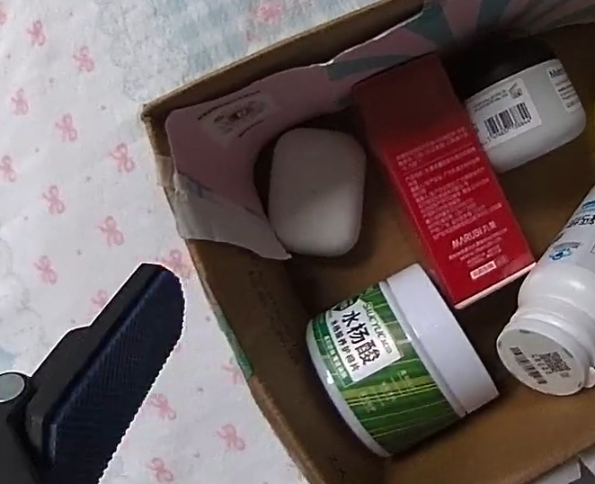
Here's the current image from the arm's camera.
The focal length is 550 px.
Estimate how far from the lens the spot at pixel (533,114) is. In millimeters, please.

209 millimeters

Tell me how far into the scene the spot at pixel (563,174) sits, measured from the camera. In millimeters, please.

254 millimeters

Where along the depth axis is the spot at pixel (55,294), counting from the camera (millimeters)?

289 millimeters

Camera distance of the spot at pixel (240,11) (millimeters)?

274 millimeters

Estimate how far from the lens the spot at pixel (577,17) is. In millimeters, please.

234 millimeters

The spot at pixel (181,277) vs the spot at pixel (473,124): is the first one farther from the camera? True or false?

true

